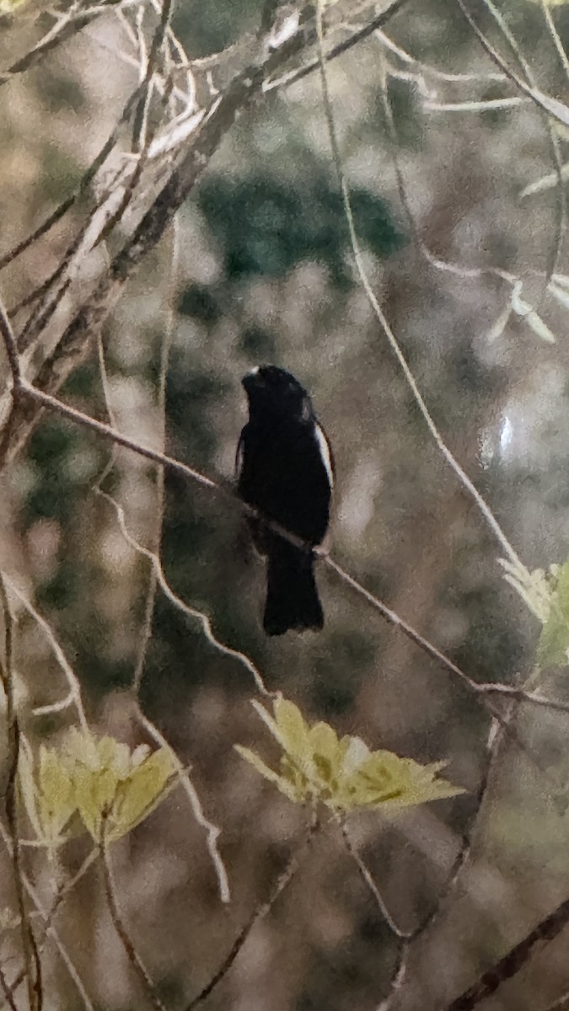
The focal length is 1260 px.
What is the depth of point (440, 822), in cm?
64.4
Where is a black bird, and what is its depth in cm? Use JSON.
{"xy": [285, 492], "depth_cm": 63.0}
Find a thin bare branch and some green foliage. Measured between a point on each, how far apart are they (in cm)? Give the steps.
Thin bare branch: at (182, 605), depth ≈ 63.6 cm
Green foliage: at (341, 767), depth ≈ 64.3 cm
Offset in the image plane ≈ 11.6 cm
Depth offset = 64.3 - 63.6 = 0.7 cm
Distance = sqrt(offset in the image plane^2 + depth offset^2) = sqrt(11.6^2 + 0.7^2) = 11.6 cm
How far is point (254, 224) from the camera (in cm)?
62.4
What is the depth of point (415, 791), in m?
0.64
